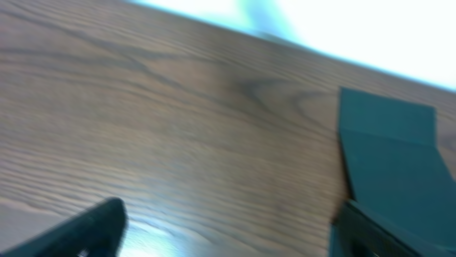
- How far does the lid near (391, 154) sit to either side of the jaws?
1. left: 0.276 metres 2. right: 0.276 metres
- 2. right: 0.276 metres
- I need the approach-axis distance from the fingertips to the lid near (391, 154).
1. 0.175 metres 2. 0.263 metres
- 2. 0.263 metres
